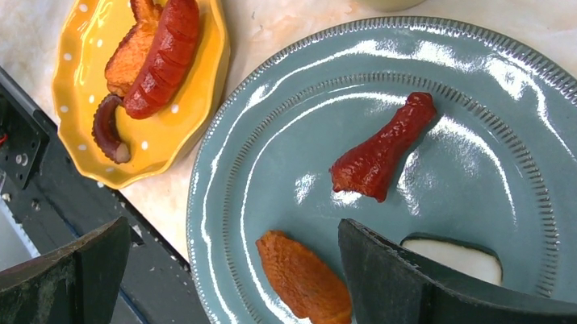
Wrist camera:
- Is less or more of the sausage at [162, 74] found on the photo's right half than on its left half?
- Less.
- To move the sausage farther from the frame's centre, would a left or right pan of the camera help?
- Right.
